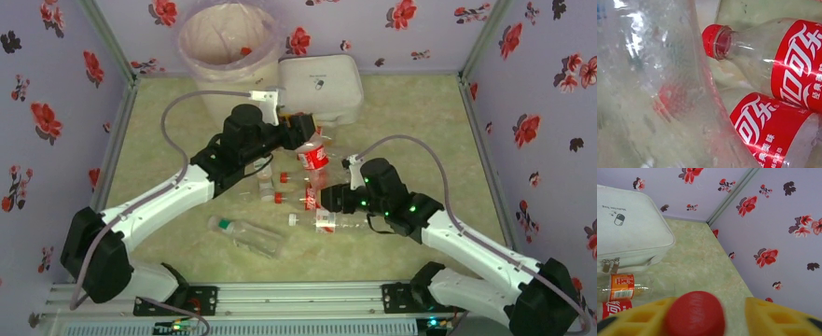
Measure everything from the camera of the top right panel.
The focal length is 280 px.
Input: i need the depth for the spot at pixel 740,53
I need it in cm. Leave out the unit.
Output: 23.0
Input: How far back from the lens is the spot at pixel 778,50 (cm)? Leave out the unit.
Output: 19.4
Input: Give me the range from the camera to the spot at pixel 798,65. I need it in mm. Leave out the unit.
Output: 184
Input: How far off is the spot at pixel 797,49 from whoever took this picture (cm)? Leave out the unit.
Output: 18.6
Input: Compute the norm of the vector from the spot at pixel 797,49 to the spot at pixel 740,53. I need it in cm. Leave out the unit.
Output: 5.4
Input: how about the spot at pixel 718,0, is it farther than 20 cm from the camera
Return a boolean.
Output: true
